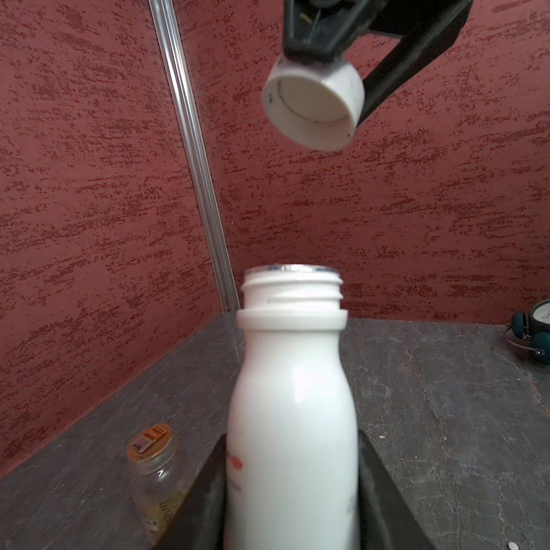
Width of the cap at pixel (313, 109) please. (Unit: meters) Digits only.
0.032
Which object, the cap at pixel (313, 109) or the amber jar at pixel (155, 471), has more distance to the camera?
amber jar
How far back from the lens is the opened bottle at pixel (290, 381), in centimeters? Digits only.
7.1
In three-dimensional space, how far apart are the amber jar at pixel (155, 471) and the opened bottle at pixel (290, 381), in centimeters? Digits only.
25.1
